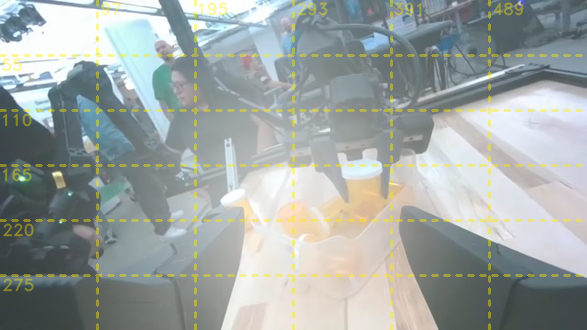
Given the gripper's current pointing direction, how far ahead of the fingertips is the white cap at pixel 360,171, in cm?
approximately 21.0 centimeters
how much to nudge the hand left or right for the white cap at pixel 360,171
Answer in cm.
right by 6.1 centimeters
